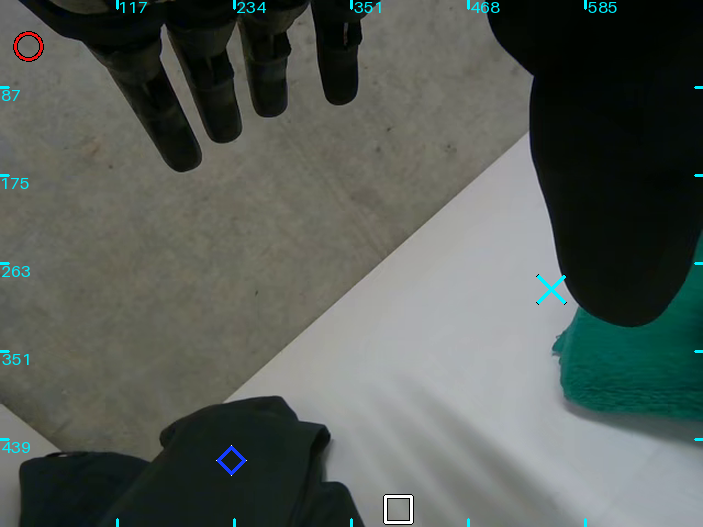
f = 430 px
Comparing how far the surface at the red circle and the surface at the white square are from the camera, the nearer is the surface at the white square.
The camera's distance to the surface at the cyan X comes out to 38.5 centimetres.
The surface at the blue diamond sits 37.4 centimetres from the camera.
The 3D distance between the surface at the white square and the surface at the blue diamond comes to 15.6 centimetres.
